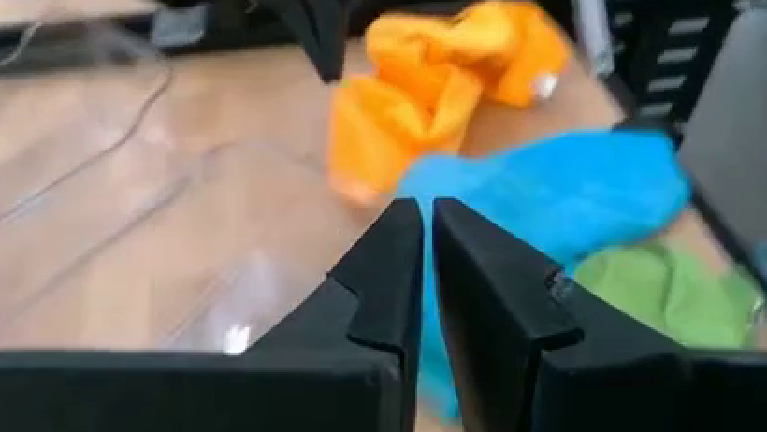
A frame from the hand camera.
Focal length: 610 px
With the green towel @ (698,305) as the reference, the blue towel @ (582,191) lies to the left in the picture.
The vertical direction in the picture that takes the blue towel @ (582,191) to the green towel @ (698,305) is down.
